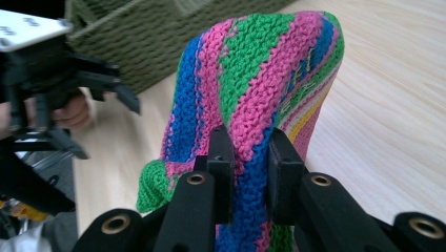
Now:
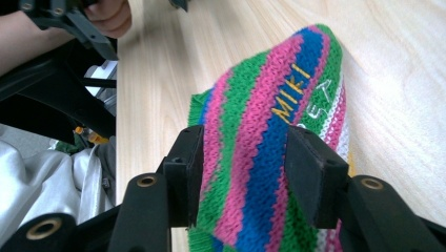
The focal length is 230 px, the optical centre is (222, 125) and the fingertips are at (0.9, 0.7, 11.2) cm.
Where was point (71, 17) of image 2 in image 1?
[51, 133]
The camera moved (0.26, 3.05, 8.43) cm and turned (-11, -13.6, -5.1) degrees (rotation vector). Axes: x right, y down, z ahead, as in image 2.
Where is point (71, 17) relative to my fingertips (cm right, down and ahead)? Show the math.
Same point in image 1: (51, 133)
Lens distortion: small
Corrected for the turn = (51, 133) rotated by (11, 13.6, 5.1) degrees = (124, 79)
Disparity in y = 79 - 17 = 62 px
Pixels from centre = 79 - 125 = -46 px
Depth = (focal length * move down - pixels from centre * move ahead) / disparity = (230 * 3.05 - (-46) * 8.43) / 62 = (701.5 - (-387.78)) / 62 = 1089.28 / 62 = 17.6 cm
Right of the camera: about -11.8 cm
Down from the camera: about -8.4 cm
Offset = (right, down, depth) - fingertips = (-11.8, -8.4, 17.6) - (0.9, 0.7, 11.2) = (-12.7, -9.1, 6.4) cm
Is that point where the fingertips would close? no
